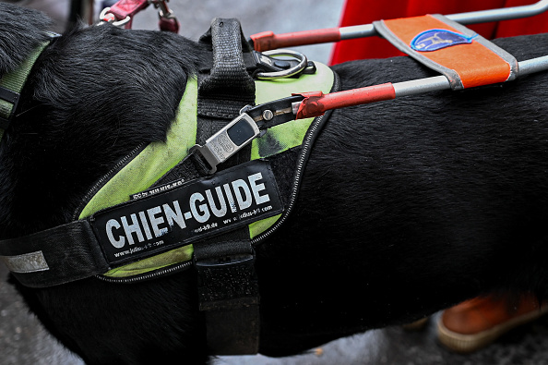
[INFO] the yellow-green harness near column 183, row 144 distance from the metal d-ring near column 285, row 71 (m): 0.117
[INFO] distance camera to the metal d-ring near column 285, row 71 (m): 0.697
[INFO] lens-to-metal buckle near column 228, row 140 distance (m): 0.639
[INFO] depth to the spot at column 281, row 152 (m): 0.663
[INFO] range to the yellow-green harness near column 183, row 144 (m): 0.650
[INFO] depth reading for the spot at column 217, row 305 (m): 0.689
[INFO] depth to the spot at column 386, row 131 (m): 0.680
